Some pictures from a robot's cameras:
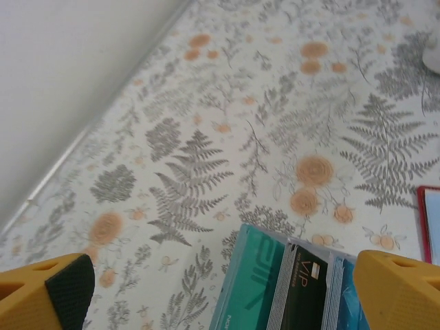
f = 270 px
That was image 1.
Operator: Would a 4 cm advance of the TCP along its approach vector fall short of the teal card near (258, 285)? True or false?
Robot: true
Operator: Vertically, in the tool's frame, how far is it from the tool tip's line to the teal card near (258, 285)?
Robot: Moving 9.7 cm down aligns it.
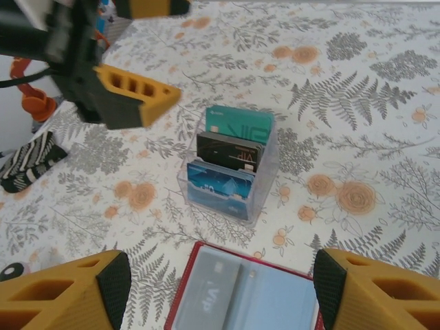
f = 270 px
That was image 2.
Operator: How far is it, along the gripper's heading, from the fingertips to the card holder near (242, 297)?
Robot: 12.7 cm or so.
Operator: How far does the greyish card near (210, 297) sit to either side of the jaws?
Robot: Probably 1.2 cm left.
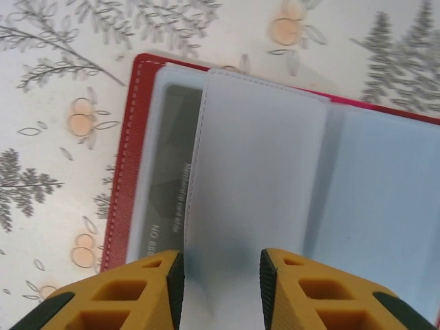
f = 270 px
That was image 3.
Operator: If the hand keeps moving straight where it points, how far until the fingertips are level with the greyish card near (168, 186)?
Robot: Approximately 3.0 cm.
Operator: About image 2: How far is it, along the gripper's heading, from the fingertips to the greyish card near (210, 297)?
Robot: Roughly 13.3 cm ahead of the tips.
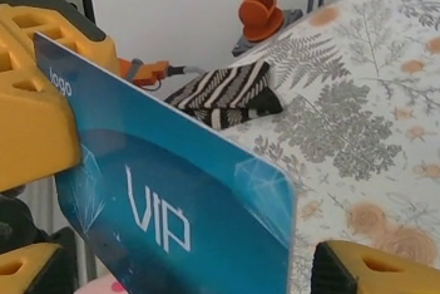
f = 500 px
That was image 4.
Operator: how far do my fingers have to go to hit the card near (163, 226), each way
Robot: Estimate: 0.5 cm left, 0.8 cm up and 0.2 cm forward.
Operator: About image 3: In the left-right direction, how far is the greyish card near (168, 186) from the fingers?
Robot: It's 2.3 cm left.
